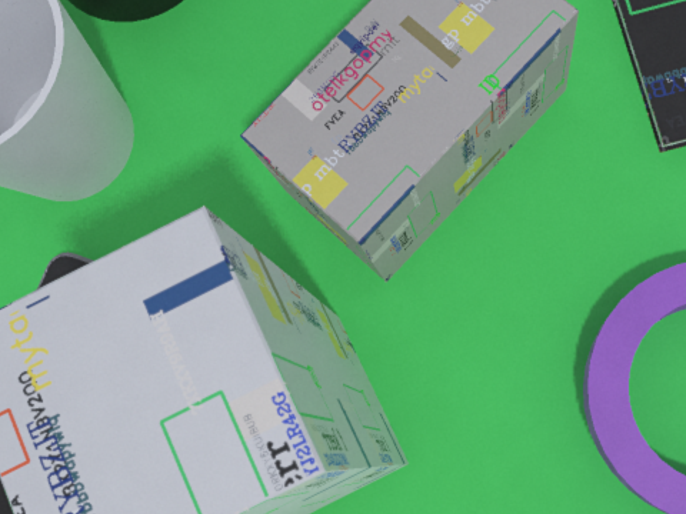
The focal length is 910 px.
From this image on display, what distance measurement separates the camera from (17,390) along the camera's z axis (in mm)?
228

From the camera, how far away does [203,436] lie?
8.56 inches

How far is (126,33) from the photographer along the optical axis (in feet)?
1.508

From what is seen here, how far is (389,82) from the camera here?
1.137 feet

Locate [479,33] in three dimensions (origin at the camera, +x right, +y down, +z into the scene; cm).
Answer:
(5.2, -8.5, 34.4)

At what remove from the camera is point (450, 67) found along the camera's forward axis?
344 millimetres

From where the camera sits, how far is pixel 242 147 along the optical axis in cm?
43.6

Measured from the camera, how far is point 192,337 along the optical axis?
0.223 meters

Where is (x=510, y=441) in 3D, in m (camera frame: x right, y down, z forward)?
(0.072, 0.080, 0.385)

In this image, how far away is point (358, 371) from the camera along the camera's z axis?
14.78 inches

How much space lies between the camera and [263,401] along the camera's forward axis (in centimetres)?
21.7
